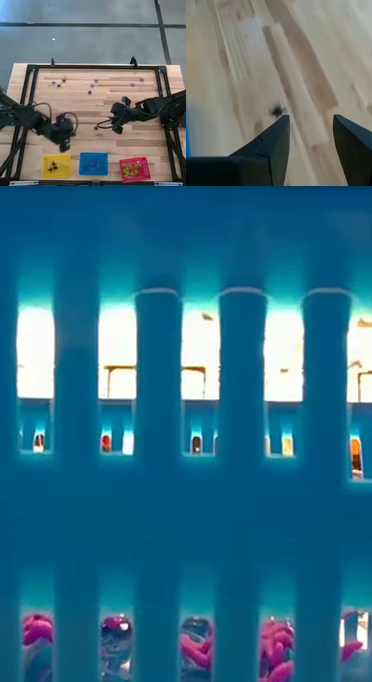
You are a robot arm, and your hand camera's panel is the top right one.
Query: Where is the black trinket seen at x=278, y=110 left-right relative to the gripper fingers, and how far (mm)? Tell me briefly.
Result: It's 47 mm to the left.
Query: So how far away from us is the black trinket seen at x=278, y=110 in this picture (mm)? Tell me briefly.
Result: The camera is 308 mm from the black trinket seen at x=278, y=110.
